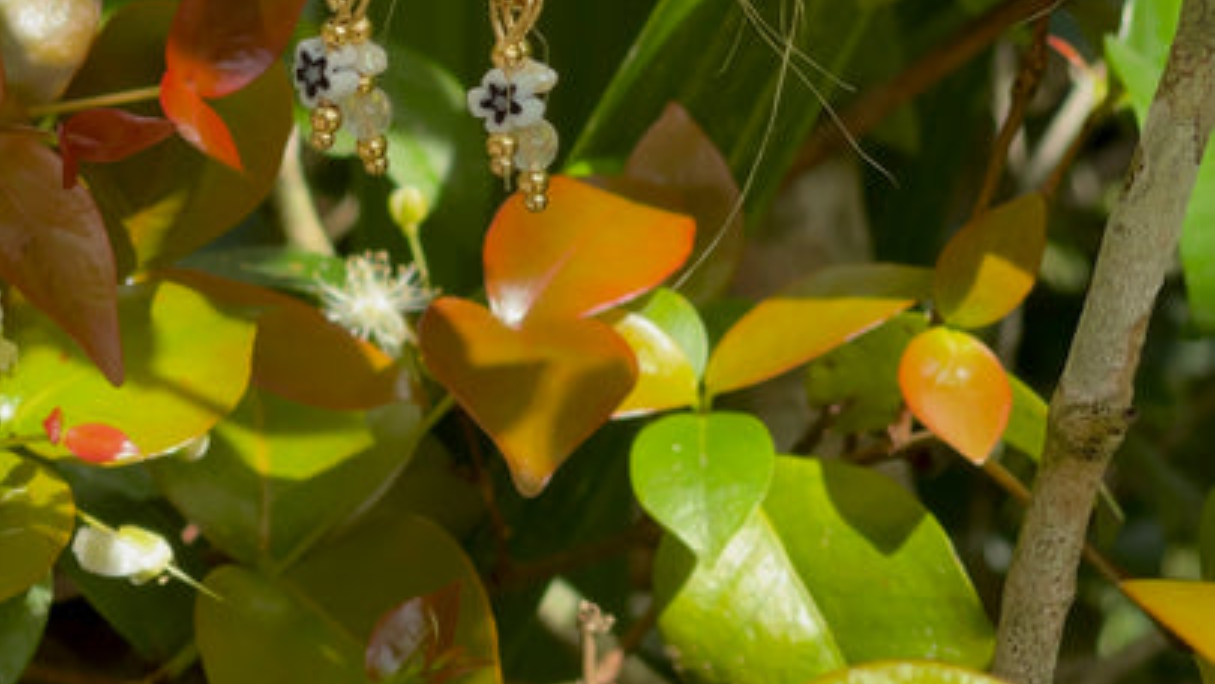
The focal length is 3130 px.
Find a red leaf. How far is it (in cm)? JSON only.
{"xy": [37, 235], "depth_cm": 30.2}
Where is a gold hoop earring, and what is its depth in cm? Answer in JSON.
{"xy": [514, 28], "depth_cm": 29.7}
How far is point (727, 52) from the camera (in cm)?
36.5
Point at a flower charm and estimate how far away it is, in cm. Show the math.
Pixel: (517, 124)
Endpoints: (505, 52), (532, 211)
Span in pixels = √((532 − 505)² + (211 − 52)²) = 161 px
Real span ≈ 1.5 cm
Distance from the camera = focal length × real span / span in pixels = 3130 × 1.5 / 161 = 29.2 cm
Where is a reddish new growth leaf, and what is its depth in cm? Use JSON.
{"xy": [229, 40], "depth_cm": 31.3}
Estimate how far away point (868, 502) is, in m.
0.319
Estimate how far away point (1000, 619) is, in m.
0.310
